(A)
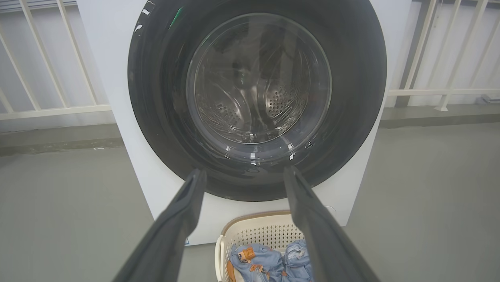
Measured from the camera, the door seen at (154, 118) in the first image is 15 inches away.
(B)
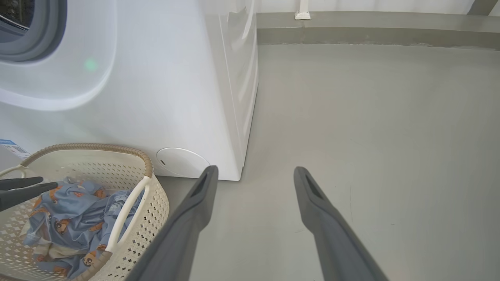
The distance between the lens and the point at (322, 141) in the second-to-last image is 17 inches.
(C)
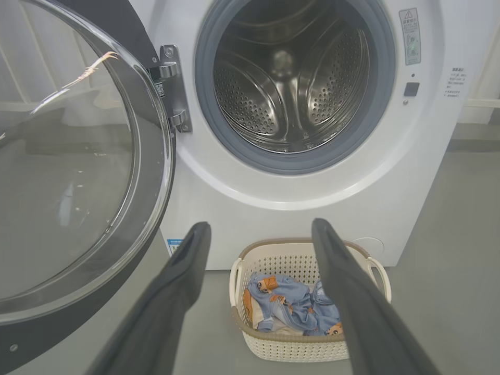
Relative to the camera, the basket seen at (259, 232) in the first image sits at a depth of 22 inches.
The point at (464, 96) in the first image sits 50 inches from the camera.
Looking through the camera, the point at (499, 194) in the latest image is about 35 inches away.
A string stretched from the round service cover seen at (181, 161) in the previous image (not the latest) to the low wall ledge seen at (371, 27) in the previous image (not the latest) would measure 36 inches.
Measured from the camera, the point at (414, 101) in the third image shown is 16 inches away.
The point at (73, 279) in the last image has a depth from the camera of 10 inches.
